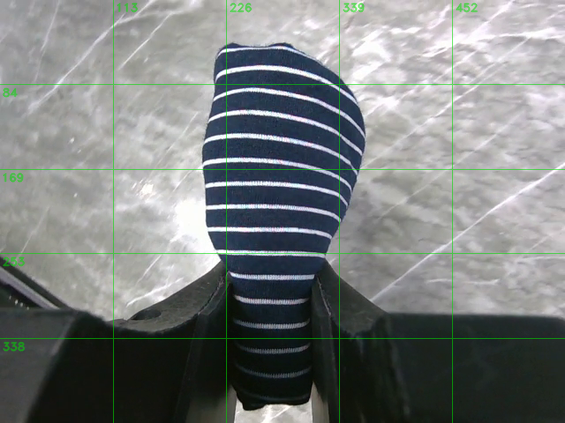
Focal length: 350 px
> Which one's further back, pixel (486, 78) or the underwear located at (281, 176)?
Pixel (486, 78).
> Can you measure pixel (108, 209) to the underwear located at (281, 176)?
About 226 mm.
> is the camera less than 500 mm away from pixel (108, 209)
Yes.
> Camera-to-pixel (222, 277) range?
About 104 mm.
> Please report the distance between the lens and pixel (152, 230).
About 268 mm.
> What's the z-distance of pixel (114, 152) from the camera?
About 273 mm.
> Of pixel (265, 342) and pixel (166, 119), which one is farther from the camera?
Pixel (166, 119).
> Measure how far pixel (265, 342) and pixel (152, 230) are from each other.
About 199 mm.
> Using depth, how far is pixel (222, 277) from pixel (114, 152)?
About 215 mm.
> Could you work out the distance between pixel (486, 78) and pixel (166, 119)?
About 229 mm.
